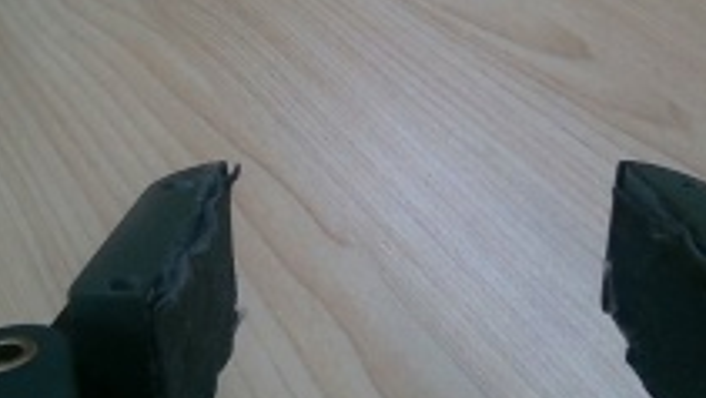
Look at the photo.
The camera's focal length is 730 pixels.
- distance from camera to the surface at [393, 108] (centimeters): 22.7
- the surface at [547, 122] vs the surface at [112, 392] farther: surface at [547, 122]
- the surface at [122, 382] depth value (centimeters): 6.9
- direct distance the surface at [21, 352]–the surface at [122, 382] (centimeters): 0.9
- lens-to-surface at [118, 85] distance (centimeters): 26.2
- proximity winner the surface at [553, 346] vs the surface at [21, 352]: surface at [21, 352]
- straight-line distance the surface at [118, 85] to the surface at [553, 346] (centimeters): 17.5
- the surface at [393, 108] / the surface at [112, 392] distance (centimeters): 16.8
